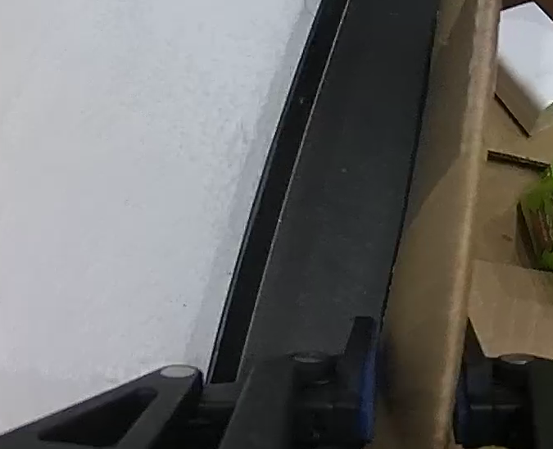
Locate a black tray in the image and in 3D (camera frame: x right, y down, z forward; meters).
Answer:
[338, 97], at (0.024, -0.051, 0.240)

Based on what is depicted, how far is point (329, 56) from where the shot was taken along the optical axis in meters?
0.244

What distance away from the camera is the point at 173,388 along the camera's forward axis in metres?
0.096

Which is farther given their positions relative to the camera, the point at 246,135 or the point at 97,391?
the point at 246,135

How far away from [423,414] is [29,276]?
0.169 metres

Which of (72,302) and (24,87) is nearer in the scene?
(72,302)

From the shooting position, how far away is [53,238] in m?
0.229

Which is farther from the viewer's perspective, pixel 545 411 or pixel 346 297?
pixel 346 297

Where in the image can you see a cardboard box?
[445, 147]

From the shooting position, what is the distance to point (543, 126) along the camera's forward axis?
0.688 ft

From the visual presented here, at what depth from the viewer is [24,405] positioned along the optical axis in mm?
209

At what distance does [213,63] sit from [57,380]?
0.140m

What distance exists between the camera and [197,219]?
22.8 cm

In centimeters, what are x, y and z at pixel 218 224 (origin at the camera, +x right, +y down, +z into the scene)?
(-2.2, 0.0, 22.7)

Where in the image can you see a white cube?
(545, 65)

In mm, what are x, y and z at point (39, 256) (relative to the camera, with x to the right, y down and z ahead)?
(-93, 13, 227)

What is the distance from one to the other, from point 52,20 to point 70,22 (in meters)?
0.011

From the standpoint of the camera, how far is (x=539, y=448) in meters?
0.070

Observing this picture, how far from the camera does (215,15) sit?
0.848 ft

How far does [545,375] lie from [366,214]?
136mm
